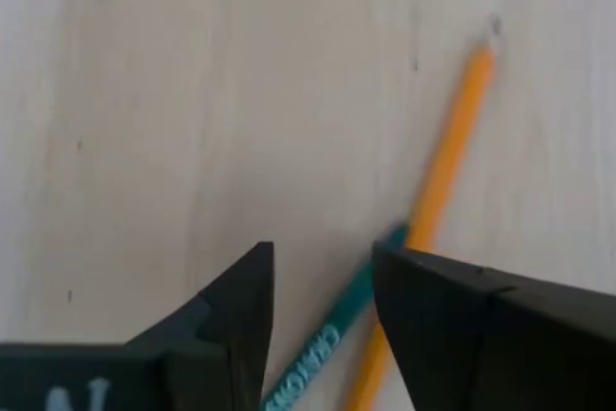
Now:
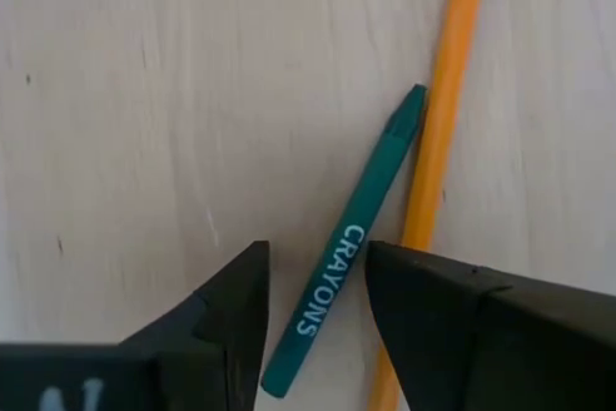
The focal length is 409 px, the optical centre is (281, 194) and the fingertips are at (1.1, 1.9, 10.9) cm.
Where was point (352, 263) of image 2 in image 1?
[324, 364]
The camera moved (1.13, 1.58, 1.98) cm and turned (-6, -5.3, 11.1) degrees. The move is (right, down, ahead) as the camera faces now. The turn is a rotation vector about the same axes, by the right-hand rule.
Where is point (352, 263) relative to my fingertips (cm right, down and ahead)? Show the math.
Same point in image 1: (324, 364)
Lens distortion: small
With the camera's turn undone = (324, 364) rotated by (6, 5.3, -11.1) degrees = (388, 304)
Shift in y = 304 − 263 = 41 px
Pixels from centre = 304 − 194 = 110 px
Depth = (focal length × move down − pixels from centre × move ahead) ÷ shift = (409 × 1.58 − 110 × 1.98) ÷ 41 = (646.22 − 217.8) ÷ 41 = 428.42 ÷ 41 = 10.4 cm
Right of the camera = (x − centre x) × depth ÷ focal length = (352 − 281) × 10.4 ÷ 409 = 1.8 cm
Down from the camera = (y − centre y) × depth ÷ focal length = (263 − 194) × 10.4 ÷ 409 = 1.8 cm
Offset = (right, down, depth) − fingertips = (1.8, 1.8, 10.4) − (1.1, 1.9, 10.9) = (0.7, -0.1, -0.5) cm
Would the fingertips close on that exact spot? yes
